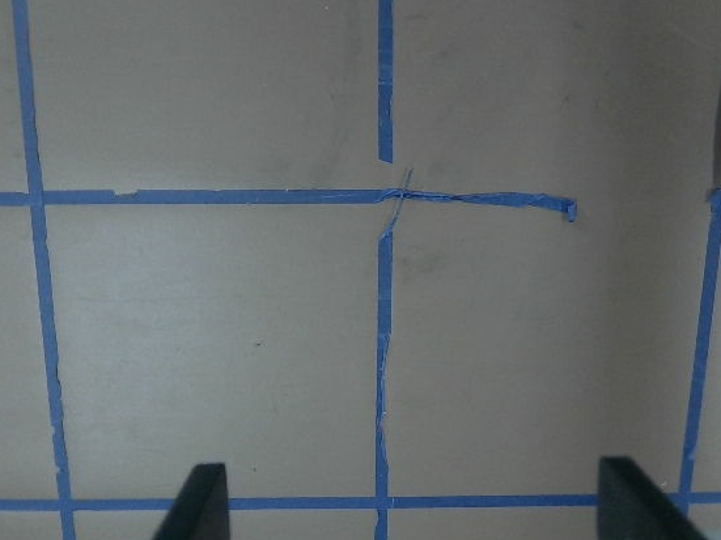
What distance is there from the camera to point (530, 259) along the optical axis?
1.432 feet

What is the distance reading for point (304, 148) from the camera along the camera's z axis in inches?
16.43

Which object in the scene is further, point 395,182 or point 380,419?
point 380,419

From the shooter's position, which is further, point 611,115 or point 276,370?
point 276,370

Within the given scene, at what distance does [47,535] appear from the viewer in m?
0.478

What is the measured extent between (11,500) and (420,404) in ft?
1.064

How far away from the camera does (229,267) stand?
17.12 inches

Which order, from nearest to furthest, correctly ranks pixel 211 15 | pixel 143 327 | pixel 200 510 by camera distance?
pixel 200 510, pixel 211 15, pixel 143 327

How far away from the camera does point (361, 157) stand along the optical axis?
0.419 meters

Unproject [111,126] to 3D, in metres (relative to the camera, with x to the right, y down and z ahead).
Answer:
(-0.170, -0.098, 0.412)

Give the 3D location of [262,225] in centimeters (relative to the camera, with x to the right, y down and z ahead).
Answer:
(-6.9, -3.1, 42.8)

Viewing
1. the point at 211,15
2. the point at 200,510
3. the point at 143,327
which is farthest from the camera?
the point at 143,327

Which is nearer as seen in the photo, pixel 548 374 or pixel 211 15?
pixel 211 15

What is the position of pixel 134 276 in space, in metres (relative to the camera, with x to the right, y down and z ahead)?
(-0.162, 0.005, 0.435)

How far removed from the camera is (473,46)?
40.4 centimetres

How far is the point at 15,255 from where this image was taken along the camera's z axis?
431mm

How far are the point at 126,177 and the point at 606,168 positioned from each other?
0.335 meters

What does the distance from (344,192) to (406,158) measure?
4.9cm

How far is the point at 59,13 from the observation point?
39.6cm

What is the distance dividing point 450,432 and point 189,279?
0.226 metres

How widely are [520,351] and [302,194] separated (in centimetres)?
19.7

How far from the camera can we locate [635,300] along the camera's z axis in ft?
1.457

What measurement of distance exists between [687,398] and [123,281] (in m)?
0.428
